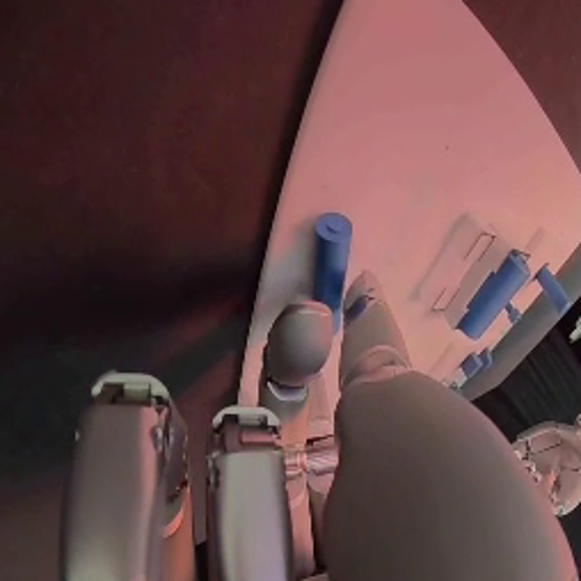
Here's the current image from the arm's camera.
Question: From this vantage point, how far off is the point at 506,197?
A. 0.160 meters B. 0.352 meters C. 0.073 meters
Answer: A.

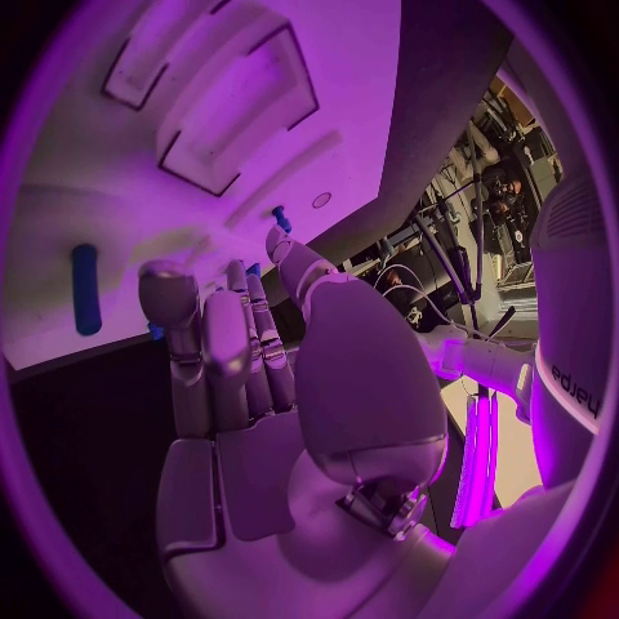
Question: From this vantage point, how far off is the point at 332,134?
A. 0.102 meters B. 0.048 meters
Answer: A.

